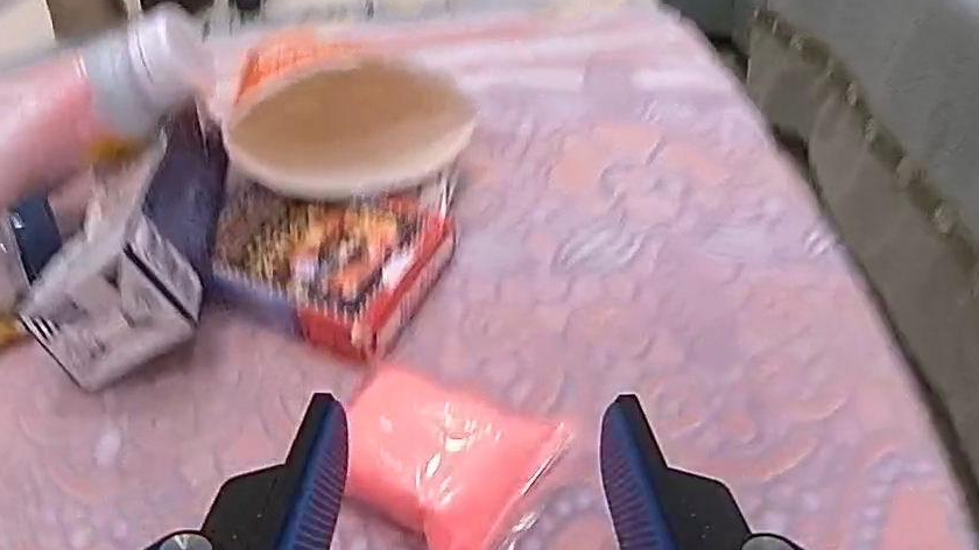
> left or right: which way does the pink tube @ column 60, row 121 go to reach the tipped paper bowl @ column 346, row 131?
right
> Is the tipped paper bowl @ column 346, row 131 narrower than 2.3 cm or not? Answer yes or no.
no
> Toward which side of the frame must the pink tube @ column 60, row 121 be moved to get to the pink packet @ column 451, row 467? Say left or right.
right
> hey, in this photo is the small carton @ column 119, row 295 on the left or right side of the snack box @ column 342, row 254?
left
